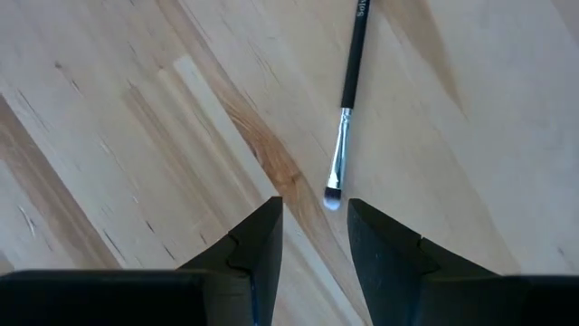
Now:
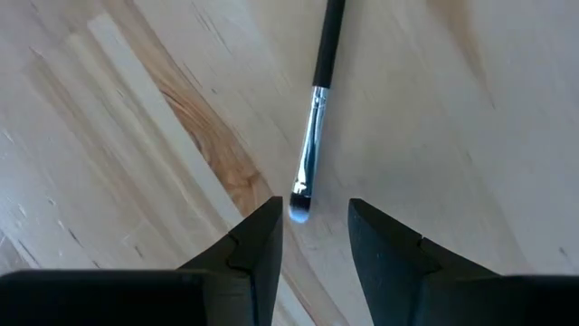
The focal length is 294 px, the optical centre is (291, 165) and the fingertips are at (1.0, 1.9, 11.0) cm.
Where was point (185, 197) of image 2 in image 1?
[243, 193]
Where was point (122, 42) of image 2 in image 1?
[199, 75]
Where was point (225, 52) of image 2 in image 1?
[276, 84]
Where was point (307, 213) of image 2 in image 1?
[338, 202]
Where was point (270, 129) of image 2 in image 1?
[309, 140]
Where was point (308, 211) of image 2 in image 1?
[339, 200]
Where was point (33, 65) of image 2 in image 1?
[128, 93]
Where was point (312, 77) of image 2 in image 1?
[340, 101]
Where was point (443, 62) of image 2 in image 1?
[433, 92]
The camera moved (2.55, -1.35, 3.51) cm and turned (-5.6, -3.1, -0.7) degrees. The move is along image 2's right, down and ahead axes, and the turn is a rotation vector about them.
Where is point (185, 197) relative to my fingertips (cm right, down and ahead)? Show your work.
Same point in image 1: (243, 193)
Lens distortion: small
Corrected for the turn = (243, 193) rotated by (5.6, 3.1, 0.7) degrees = (259, 164)
Shift in x = 259 - 185 = 74 px
Pixels from centre = 259 - 291 = -32 px
Depth = (focal length * move right - pixels from centre * move ahead) / shift = (294 * 2.55 - (-32) * 3.51) / 74 = (749.7 - (-112.32)) / 74 = 862.02 / 74 = 11.6 cm
Right of the camera = (x - centre x) * depth / focal length = (185 - 291) * 11.6 / 294 = -4.2 cm
Down from the camera = (y - centre y) * depth / focal length = (197 - 165) * 11.6 / 294 = 1.3 cm
From the fingertips = (right, down, depth) - fingertips = (-4.2, 1.3, 11.6) - (1.0, 1.9, 11.0) = (-5.2, -0.6, 0.6) cm
Between the fingers? no
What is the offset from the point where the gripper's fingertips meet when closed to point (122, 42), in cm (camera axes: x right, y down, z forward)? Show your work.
Same point in image 1: (199, 75)
Lens distortion: small
Corrected for the turn = (199, 75) rotated by (5.6, 3.1, 0.7) degrees = (215, 43)
Shift in x = 215 - 122 = 93 px
Pixels from centre = 215 - 291 = -76 px
Depth = (focal length * move right - pixels from centre * move ahead) / shift = (294 * 2.55 - (-76) * 3.51) / 93 = (749.7 - (-266.76)) / 93 = 1016.46 / 93 = 10.9 cm
Right of the camera = (x - centre x) * depth / focal length = (122 - 291) * 10.9 / 294 = -6.3 cm
Down from the camera = (y - centre y) * depth / focal length = (42 - 165) * 10.9 / 294 = -4.6 cm
From the fingertips = (right, down, depth) - fingertips = (-6.3, -4.6, 10.9) - (1.0, 1.9, 11.0) = (-7.3, -6.5, -0.1) cm
Between the fingers? no
